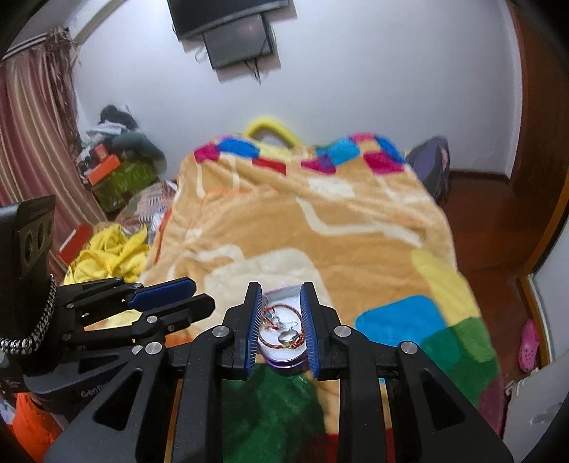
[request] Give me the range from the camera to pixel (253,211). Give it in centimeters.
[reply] 38.5 cm or so.
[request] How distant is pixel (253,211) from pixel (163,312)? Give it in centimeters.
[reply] Close to 28.1 cm.
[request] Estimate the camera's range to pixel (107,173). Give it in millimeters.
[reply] About 1201 mm from the camera.
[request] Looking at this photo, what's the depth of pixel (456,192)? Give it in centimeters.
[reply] 116.7 cm.
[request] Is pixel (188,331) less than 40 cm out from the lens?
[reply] yes
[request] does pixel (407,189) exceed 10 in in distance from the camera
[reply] yes
